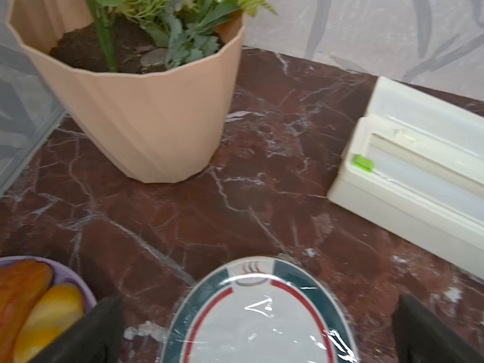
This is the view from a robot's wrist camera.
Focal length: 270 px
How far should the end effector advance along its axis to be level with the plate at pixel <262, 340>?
10.2 centimeters.
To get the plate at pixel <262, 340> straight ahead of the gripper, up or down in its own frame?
Down.
